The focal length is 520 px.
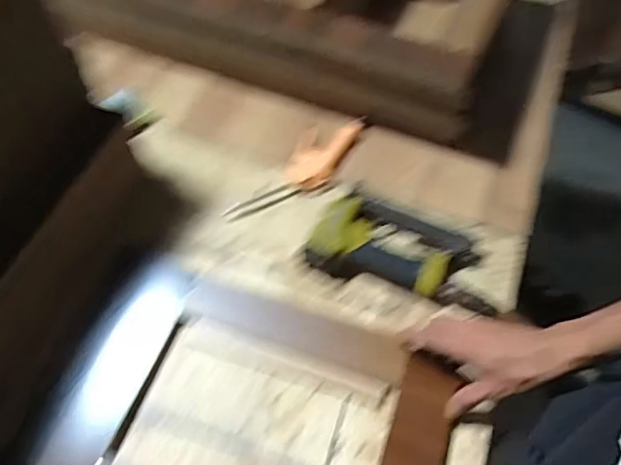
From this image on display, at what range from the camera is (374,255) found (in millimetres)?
642

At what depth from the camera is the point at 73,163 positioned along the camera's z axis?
2.030 feet

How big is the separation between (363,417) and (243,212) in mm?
307

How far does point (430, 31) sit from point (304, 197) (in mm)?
472

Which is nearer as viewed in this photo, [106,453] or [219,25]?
[106,453]

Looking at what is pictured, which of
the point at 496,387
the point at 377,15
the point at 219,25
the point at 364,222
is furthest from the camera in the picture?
the point at 377,15

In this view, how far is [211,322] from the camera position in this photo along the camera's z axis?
614mm

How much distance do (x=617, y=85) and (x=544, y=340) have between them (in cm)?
179.6

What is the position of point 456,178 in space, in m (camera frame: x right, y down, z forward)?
(0.207, -0.077, 0.734)

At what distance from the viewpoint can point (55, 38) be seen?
0.569 meters

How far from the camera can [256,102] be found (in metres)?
0.810

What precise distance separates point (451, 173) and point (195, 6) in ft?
1.430

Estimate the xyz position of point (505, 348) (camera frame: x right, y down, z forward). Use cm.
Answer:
(19.0, 11.3, 50.3)

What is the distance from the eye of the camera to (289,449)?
55.0 centimetres

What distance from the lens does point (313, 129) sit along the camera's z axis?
2.489 ft

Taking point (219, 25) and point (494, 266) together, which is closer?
point (494, 266)

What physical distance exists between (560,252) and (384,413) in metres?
1.253

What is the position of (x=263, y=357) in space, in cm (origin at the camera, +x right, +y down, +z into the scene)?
(-5.5, 14.6, 59.8)

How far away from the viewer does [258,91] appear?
2.707 ft

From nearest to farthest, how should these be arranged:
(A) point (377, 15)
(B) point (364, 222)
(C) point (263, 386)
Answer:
1. (C) point (263, 386)
2. (B) point (364, 222)
3. (A) point (377, 15)

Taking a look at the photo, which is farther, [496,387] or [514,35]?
[514,35]

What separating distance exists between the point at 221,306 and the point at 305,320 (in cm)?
10.2

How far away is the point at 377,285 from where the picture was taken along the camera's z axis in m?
0.647
